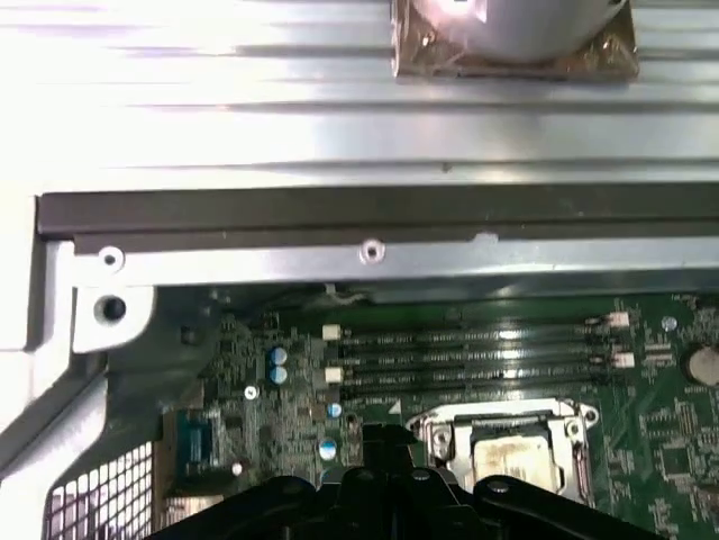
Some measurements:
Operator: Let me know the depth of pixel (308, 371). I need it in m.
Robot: 0.228
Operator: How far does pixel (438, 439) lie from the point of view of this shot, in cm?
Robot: 22.4
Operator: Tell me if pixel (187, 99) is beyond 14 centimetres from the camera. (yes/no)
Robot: yes
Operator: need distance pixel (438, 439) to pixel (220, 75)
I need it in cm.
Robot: 24.7
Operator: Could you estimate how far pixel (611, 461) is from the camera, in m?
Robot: 0.231
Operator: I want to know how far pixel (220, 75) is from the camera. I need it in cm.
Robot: 27.6
